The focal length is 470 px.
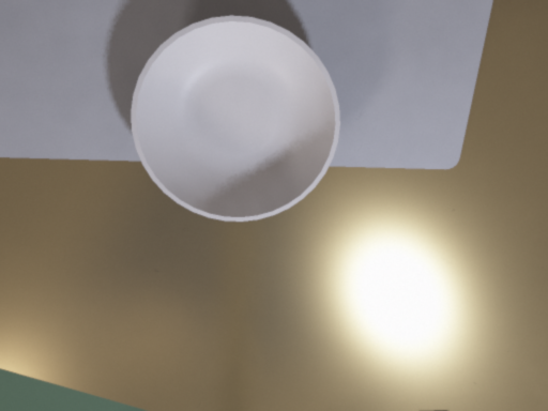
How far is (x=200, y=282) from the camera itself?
36.9 cm

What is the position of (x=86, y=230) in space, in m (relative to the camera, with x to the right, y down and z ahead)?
(-0.137, 0.018, 0.347)

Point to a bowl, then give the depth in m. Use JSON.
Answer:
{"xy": [236, 118], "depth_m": 0.314}

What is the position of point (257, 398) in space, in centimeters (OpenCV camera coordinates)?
(-1.5, 17.1, 42.0)

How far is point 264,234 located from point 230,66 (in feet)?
0.409

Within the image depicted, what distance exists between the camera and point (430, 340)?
40.4cm

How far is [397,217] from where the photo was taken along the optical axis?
1.167 ft

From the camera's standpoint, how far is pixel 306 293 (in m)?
0.379

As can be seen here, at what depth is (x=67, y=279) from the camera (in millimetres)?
362

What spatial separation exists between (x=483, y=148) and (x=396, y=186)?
66mm

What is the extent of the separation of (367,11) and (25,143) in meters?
0.239

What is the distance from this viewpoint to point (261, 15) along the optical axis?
0.962ft

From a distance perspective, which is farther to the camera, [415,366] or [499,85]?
[415,366]

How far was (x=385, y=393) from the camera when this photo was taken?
0.426 m

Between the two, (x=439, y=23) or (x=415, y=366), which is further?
(x=415, y=366)

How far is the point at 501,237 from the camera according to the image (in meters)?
0.367

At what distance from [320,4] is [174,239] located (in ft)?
0.625

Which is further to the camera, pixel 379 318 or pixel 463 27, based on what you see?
pixel 379 318
